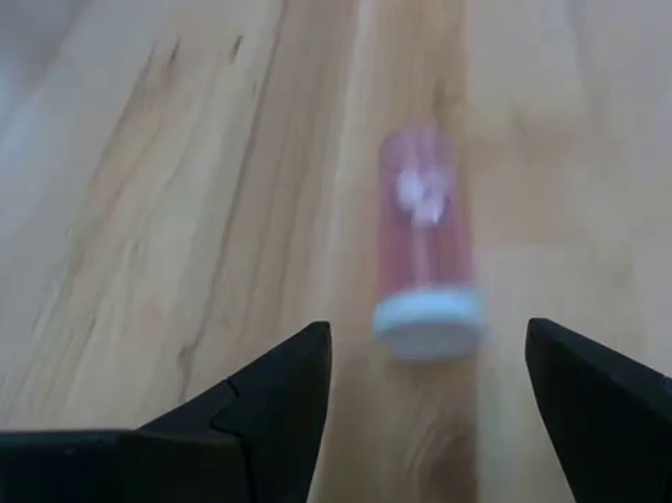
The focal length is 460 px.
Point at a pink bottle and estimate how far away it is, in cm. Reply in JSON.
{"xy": [430, 321], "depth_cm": 10.3}
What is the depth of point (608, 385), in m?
0.073
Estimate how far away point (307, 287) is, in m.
0.134
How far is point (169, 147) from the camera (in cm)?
16.5
